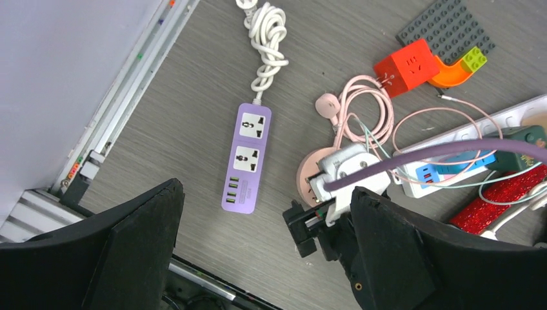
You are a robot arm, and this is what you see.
**the spot at (0, 150) vs the spot at (530, 55), which is further away
1) the spot at (0, 150)
2) the spot at (530, 55)**
2

**Of the two, the purple strip seen at (247, 158) and the spot at (79, 288), which one is farther back?
1) the purple strip seen at (247, 158)
2) the spot at (79, 288)**
1

**Need depth of the spot at (472, 116) from the camera.
1) 8.3 inches
2) 12.5 inches
3) 18.8 inches**
3

**Guess how far the spot at (209, 17) is from the lens.
1) 17.1 inches
2) 9.3 inches**
1

**Q: distance between the purple strip seen at (247, 158) and the spot at (162, 166)?
1) 1.1 inches
2) 2.4 inches
3) 5.2 inches**
3

**camera to the spot at (301, 128) distance pls
1) 17.6 inches
2) 5.4 inches
3) 9.7 inches
4) 31.8 inches**
1

**At what distance from the camera does the spot at (162, 166) appear?
1) 24.4 inches
2) 11.4 inches
3) 16.7 inches
4) 7.8 inches**
3

